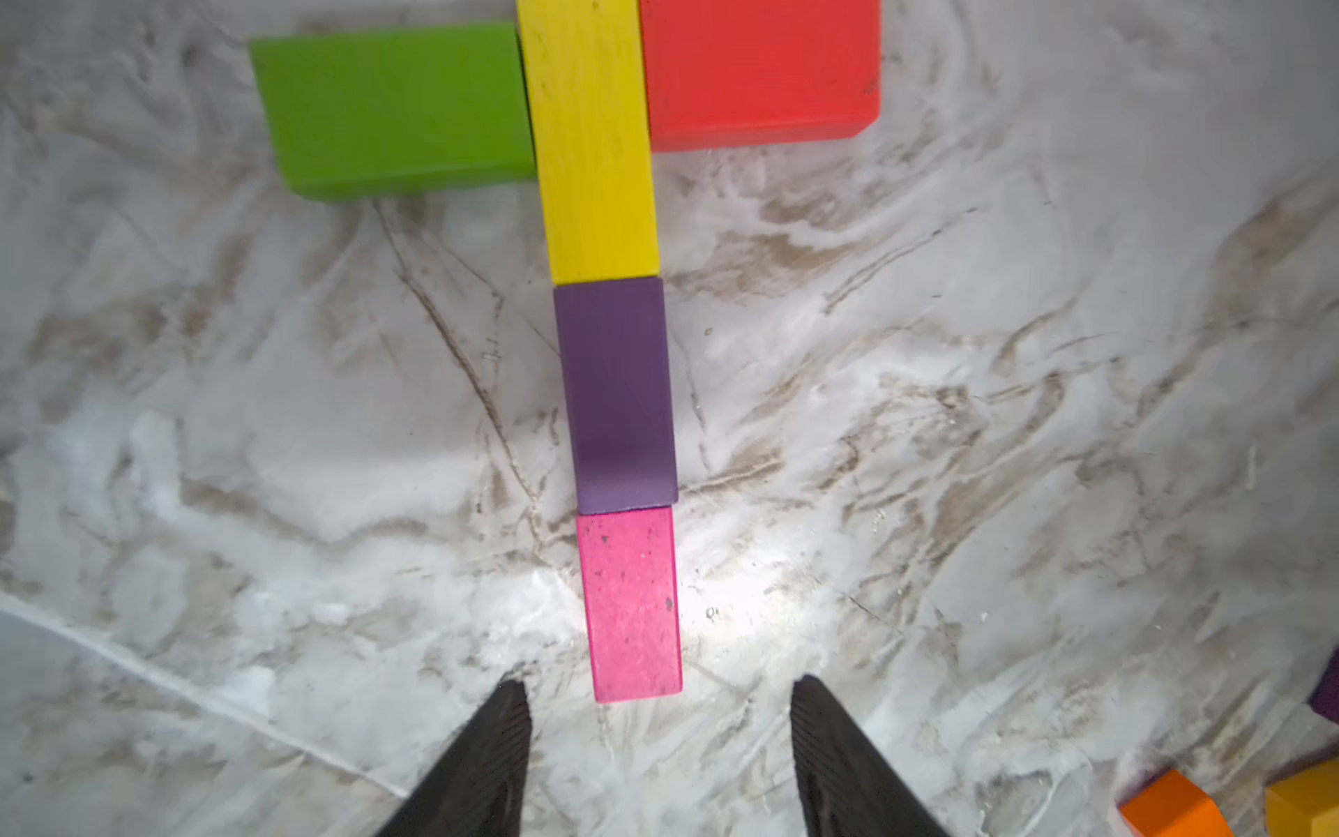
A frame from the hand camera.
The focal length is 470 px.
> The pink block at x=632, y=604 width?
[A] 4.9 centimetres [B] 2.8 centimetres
B
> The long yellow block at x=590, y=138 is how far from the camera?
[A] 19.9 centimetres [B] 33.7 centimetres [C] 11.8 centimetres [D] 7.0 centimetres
C
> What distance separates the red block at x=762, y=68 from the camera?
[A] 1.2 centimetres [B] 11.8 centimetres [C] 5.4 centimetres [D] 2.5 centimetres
B
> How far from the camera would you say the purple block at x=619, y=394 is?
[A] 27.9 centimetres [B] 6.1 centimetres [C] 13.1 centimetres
C
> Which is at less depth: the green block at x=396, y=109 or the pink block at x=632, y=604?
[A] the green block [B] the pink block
A
